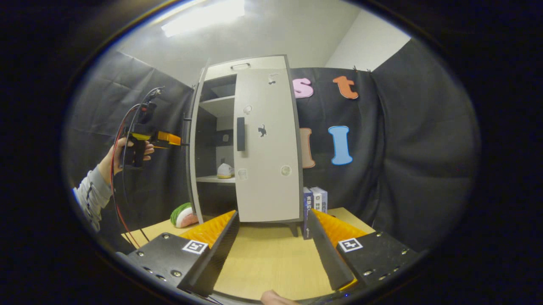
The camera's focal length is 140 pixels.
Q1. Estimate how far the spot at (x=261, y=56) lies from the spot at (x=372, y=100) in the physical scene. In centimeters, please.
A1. Close to 91.5 cm.

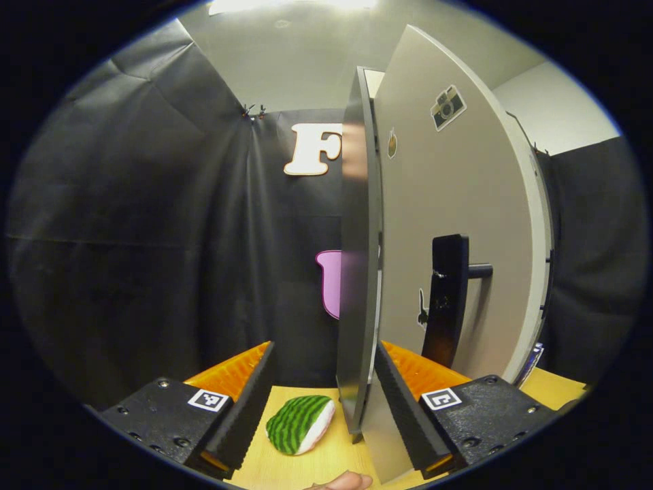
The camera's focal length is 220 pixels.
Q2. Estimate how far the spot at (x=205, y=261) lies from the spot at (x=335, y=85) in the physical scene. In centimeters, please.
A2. Close to 112.9 cm.

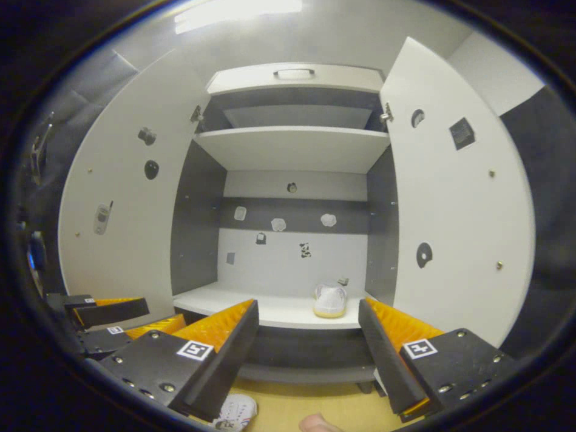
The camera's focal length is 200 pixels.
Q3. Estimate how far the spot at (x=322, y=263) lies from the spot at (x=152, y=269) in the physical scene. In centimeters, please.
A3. Close to 48.6 cm.

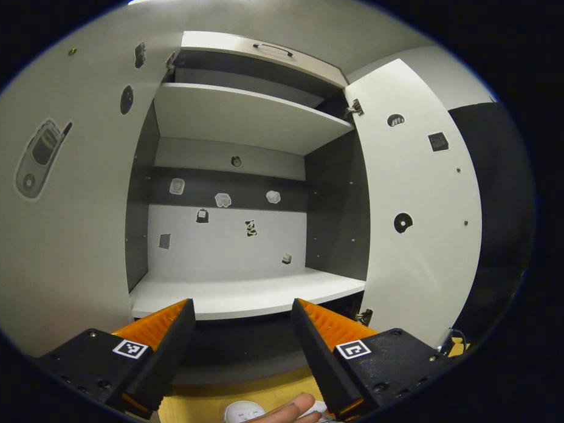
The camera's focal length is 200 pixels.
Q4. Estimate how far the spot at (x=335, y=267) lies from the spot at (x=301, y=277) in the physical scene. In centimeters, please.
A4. Close to 10.1 cm.

